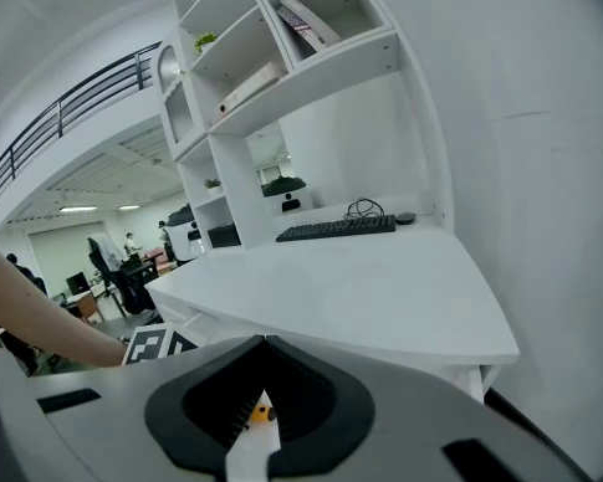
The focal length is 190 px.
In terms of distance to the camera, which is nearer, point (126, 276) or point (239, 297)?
point (239, 297)

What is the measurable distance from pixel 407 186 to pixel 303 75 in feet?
2.042

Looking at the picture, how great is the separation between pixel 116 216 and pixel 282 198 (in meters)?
5.534

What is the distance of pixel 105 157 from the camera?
1843 mm

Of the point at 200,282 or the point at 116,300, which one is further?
the point at 116,300

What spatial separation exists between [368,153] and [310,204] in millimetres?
765

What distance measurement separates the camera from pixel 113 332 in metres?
1.400

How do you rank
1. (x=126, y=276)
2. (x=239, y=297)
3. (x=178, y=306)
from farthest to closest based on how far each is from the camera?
(x=126, y=276) > (x=178, y=306) > (x=239, y=297)

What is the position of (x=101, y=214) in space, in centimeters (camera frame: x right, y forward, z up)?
(-553.5, 342.4, 80.1)

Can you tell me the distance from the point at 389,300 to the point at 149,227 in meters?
5.984

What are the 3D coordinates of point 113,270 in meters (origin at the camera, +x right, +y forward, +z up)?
(-1.632, 1.138, -0.261)

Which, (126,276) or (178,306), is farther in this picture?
(126,276)

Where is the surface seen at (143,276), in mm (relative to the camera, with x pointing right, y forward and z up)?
(-1361, 1262, -314)

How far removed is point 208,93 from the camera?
613 mm

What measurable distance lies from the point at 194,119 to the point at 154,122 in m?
2.128

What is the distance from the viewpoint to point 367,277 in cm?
36.1

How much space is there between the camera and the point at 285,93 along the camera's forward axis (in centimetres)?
52.4

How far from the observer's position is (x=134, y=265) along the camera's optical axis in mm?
1325

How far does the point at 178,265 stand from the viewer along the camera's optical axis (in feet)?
4.402

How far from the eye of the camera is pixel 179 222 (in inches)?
49.27

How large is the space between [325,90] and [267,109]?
218 mm

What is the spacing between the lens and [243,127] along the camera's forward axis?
0.689 m

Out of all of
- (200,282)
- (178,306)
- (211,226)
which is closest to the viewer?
(178,306)
